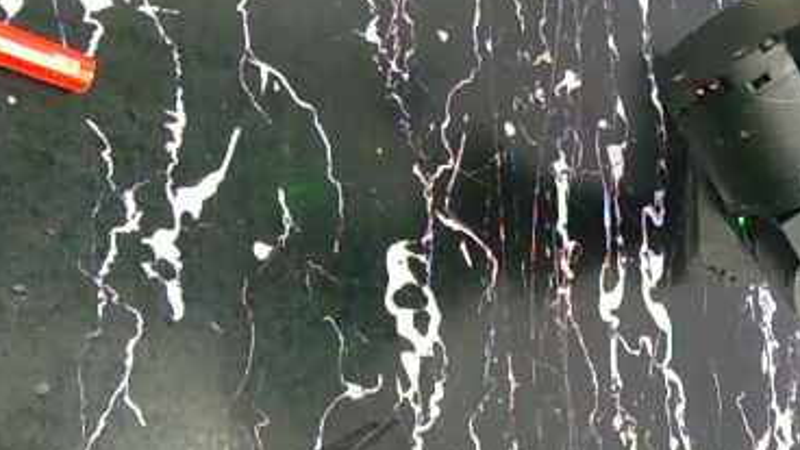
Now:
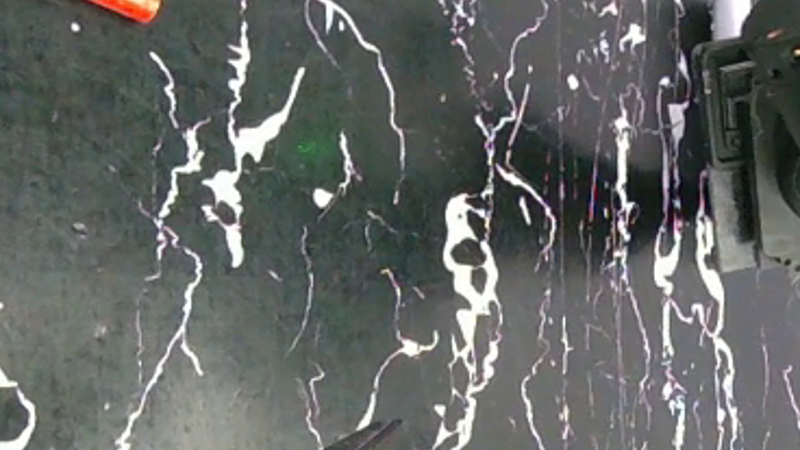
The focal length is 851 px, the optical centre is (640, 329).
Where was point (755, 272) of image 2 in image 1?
[703, 303]
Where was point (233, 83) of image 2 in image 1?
[170, 145]
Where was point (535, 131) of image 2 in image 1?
[474, 177]
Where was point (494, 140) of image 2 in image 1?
[432, 187]
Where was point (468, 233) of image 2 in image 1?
[409, 278]
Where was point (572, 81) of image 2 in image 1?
[509, 128]
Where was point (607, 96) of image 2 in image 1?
[544, 140]
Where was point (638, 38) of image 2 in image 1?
[573, 83]
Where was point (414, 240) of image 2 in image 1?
[355, 286]
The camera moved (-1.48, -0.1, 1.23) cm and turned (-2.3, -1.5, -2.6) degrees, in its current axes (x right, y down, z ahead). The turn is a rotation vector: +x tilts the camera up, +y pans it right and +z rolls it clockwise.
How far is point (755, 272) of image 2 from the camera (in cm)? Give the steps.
In image 1: (703, 303)
Lens distortion: small
Corrected for the turn = (703, 303) rotated by (2.3, 1.5, 2.6) degrees = (727, 272)
Disparity in x = 727 - 755 = -28 px
Pixels from centre = 727 - 640 = 87 px
Depth = (focal length * move right - pixels from centre * move ahead) / disparity = (851 * (-1.48) - 87 * 1.23) / (-28) = (-1259.48 - 107.01) / (-28) = -1366.49 / (-28) = 48.8 cm
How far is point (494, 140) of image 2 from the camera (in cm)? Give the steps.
In image 1: (432, 187)
Lens distortion: small
Corrected for the turn = (432, 187) rotated by (2.3, 1.5, 2.6) degrees = (461, 144)
Disparity in x = 461 - 494 = -33 px
Pixels from centre = 461 - 640 = -179 px
Depth = (focal length * move right - pixels from centre * move ahead) / disparity = (851 * (-1.48) - (-179) * 1.23) / (-33) = (-1259.48 - (-220.17)) / (-33) = -1039.31 / (-33) = 31.5 cm
